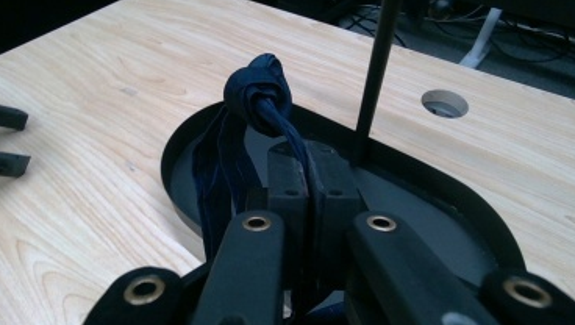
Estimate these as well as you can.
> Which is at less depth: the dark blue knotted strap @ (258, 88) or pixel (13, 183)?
the dark blue knotted strap @ (258, 88)
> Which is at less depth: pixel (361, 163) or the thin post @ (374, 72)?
the thin post @ (374, 72)
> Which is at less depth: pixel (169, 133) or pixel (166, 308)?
pixel (166, 308)
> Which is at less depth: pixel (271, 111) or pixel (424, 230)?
pixel (271, 111)
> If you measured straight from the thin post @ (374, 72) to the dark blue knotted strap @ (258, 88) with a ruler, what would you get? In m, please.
0.152 metres
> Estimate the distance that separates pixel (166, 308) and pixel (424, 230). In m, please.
0.259 metres
